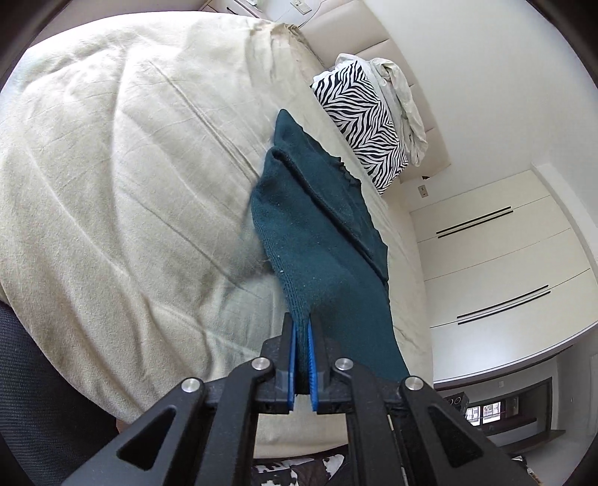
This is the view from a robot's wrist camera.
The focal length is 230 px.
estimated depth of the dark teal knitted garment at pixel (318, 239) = 13 inches
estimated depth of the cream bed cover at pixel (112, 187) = 5 inches
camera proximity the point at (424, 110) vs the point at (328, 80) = the point at (328, 80)
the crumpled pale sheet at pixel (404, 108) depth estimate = 32 inches
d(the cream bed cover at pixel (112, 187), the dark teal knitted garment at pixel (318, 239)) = 11 inches
